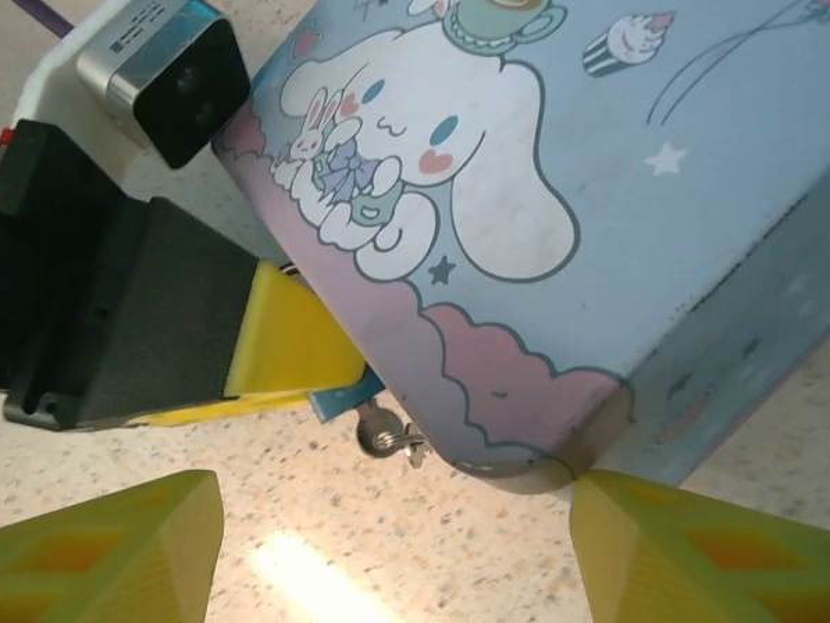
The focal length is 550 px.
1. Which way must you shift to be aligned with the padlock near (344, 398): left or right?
Left.
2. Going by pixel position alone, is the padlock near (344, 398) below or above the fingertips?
Above.
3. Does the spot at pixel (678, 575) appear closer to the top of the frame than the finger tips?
No.
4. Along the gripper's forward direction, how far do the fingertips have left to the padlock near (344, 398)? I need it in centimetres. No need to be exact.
6 centimeters.
